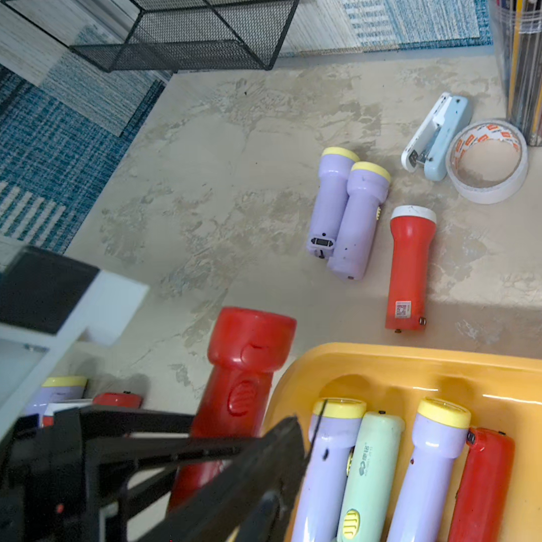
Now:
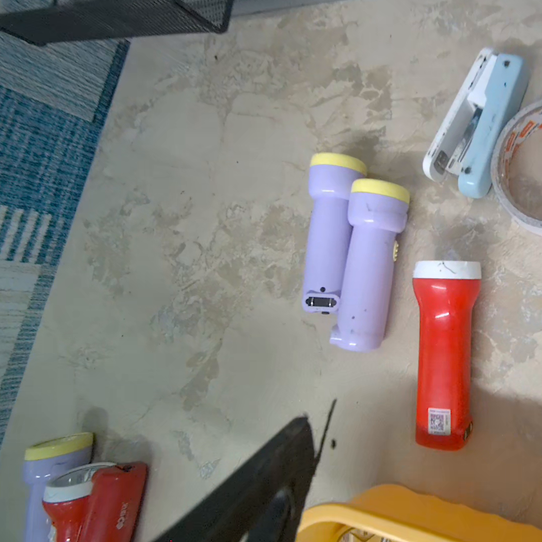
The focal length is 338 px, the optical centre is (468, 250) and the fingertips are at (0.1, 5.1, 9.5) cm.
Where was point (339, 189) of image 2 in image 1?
[342, 170]
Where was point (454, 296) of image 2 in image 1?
[419, 227]
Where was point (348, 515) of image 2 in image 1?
[343, 346]
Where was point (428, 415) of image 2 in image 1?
[395, 306]
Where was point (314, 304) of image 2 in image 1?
[317, 243]
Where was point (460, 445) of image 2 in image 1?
[417, 328]
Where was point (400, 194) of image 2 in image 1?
[385, 174]
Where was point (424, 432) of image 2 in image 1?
[391, 318]
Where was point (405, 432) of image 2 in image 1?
[376, 327]
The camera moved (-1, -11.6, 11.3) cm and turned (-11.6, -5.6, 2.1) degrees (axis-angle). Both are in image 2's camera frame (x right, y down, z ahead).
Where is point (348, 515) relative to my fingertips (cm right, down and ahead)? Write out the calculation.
In image 1: (343, 346)
Lens distortion: small
With the camera's turn undone = (343, 346) rotated by (11.6, 5.6, -2.1) degrees = (385, 277)
Shift in y = 277 − 515 = -238 px
Pixels from centre = 277 − 250 = 27 px
Depth = (focal length × move down − pixels from centre × move ahead) ÷ shift = (338 × (-11.6) − 27 × 11.3) ÷ (-238) = (-3920.8 − 305.1) ÷ (-238) = -4225.9 ÷ (-238) = 17.8 cm
Right of the camera ≈ -6.3 cm
Down from the camera ≈ 13.1 cm
From the fingertips = (right, down, depth) − fingertips = (-6.3, 13.1, 17.8) − (0.1, 5.1, 9.5) = (-6.4, 8.0, 8.3) cm
Would the fingertips close on that exact spot? no
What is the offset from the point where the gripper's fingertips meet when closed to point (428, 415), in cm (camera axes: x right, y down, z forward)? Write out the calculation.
In image 1: (395, 306)
Lens distortion: small
With the camera's turn undone = (395, 306) rotated by (11.6, 5.6, -2.1) degrees = (431, 239)
Shift in y = 239 − 415 = -176 px
Pixels from centre = 239 − 250 = -11 px
Depth = (focal length × move down − pixels from centre × move ahead) ÷ shift = (338 × (-11.6) − (-11) × 11.3) ÷ (-176) = (-3920.8 − (-124.3)) ÷ (-176) = -3796.5 ÷ (-176) = 21.6 cm
Right of the camera ≈ -2.5 cm
Down from the camera ≈ 9.8 cm
From the fingertips = (right, down, depth) − fingertips = (-2.5, 9.8, 21.6) − (0.1, 5.1, 9.5) = (-2.6, 4.7, 12.1) cm
Would the fingertips close on that exact spot? no
